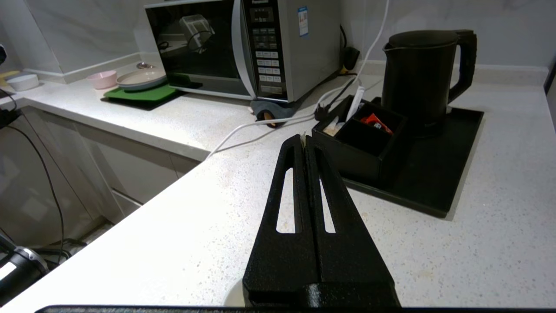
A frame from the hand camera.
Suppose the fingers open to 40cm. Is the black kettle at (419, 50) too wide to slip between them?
No
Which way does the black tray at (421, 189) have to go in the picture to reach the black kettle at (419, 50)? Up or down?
Up
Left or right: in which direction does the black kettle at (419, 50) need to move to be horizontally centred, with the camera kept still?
Left
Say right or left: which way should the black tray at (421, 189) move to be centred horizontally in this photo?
Left
